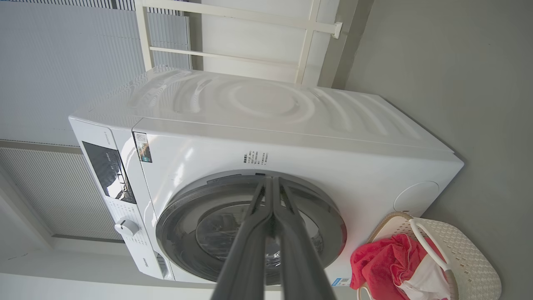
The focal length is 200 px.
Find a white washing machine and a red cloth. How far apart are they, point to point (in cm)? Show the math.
White washing machine: at (195, 131), depth ≈ 40.4 cm
Red cloth: at (385, 259), depth ≈ 50.5 cm
Offset in the image plane ≈ 53.6 cm
Depth offset = 50.5 - 40.4 = 10.1 cm
Straight-line distance = √(offset in the image plane² + depth offset²) = √(53.6² + 10.1²) = 54.5 cm
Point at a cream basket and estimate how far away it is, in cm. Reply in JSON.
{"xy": [472, 277], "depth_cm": 34.0}
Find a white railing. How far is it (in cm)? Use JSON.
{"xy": [308, 24], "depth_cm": 108.9}
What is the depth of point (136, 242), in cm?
60.9
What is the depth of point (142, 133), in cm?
38.5
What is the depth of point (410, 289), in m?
0.462
